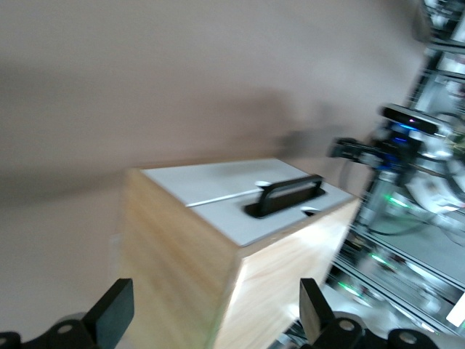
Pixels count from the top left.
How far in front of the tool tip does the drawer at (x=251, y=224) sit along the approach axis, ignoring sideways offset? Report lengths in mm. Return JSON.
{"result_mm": 156}
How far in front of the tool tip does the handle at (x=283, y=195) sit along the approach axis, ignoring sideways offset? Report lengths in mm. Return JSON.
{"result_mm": 226}
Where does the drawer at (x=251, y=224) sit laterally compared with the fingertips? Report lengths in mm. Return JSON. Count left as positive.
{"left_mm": -28}
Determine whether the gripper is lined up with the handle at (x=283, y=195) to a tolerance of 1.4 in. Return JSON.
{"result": false}
